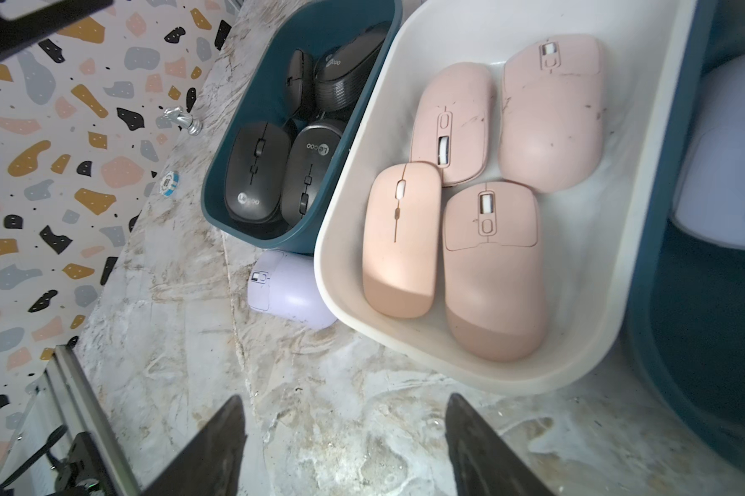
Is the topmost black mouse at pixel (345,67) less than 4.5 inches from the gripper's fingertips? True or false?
False
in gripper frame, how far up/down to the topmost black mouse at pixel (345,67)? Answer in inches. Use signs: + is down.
-4.4
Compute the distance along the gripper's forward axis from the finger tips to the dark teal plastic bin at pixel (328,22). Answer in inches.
12.1
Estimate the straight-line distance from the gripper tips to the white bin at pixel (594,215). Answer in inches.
7.4
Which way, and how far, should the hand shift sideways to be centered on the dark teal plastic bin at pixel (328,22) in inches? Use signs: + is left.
0.8
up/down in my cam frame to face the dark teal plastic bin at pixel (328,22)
up
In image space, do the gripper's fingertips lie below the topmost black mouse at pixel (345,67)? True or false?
True
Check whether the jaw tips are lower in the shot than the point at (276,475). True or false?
False
